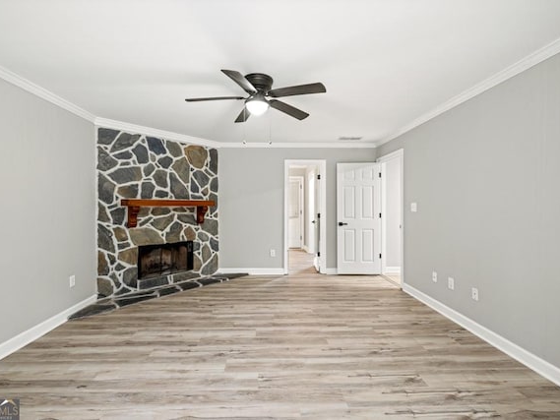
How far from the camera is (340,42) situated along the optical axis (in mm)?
2253

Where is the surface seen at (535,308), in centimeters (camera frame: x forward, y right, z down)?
(248, 197, 76)

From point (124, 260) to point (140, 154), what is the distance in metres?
1.54

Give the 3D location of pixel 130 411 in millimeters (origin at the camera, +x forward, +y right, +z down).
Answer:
(1899, -914, 1232)

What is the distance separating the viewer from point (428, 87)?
313cm

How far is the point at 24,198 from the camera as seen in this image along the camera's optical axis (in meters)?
2.84

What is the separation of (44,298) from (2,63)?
2.16 meters

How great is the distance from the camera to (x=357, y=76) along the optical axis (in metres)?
2.84

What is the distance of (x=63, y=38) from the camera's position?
7.10 feet

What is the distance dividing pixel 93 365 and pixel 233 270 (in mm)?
3307

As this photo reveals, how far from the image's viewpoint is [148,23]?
6.53 ft

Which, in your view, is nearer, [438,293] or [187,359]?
[187,359]

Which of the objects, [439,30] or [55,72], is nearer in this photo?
[439,30]

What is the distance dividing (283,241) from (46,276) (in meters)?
3.56

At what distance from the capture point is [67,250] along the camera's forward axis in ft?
11.5

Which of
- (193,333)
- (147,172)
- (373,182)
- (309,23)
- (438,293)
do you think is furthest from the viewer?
(373,182)

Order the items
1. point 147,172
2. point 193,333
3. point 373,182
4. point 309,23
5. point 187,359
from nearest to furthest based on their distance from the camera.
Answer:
point 309,23
point 187,359
point 193,333
point 147,172
point 373,182

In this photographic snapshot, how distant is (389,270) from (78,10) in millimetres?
5639

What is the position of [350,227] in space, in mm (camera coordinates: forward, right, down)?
(5685, 1267, 318)

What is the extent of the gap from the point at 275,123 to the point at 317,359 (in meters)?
3.06

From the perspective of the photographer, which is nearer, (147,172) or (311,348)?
(311,348)

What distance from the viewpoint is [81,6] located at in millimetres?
1816

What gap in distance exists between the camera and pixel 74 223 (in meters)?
3.64
